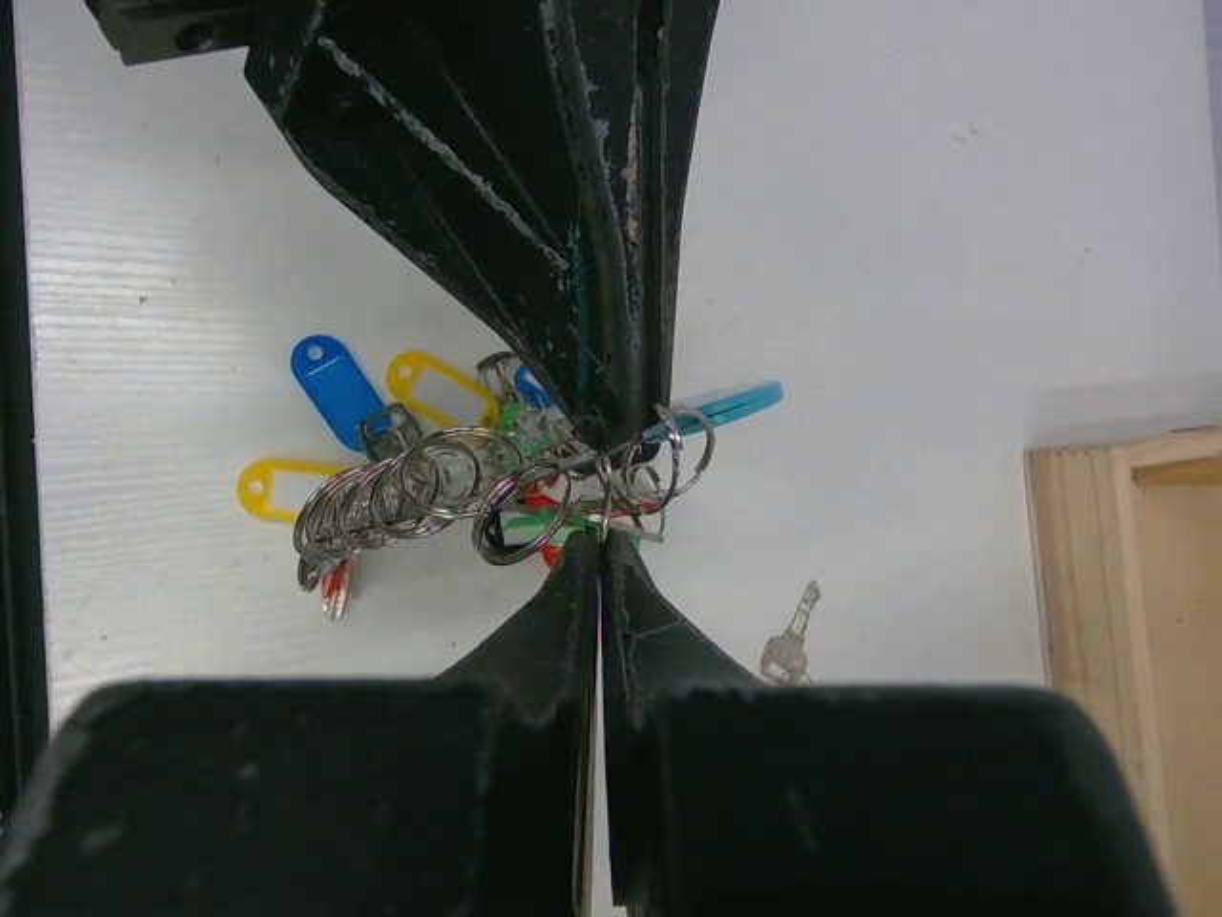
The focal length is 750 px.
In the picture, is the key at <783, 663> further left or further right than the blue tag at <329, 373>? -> Right.
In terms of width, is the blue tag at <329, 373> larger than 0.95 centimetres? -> Yes.
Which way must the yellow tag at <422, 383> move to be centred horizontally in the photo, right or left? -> Right.
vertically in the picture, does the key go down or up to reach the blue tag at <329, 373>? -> Up.
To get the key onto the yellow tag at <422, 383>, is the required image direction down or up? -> Up.
